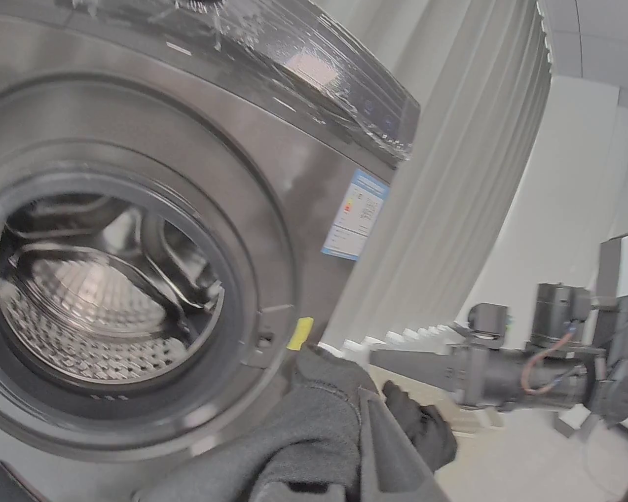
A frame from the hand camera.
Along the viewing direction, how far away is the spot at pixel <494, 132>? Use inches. 49.1 inches
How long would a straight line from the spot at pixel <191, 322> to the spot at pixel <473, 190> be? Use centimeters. 159.0 centimeters
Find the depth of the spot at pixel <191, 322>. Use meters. 0.545 meters
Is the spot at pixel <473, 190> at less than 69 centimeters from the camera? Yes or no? no
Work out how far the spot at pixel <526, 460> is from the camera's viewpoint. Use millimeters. 712 millimeters
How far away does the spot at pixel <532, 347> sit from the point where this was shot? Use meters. 0.175 meters
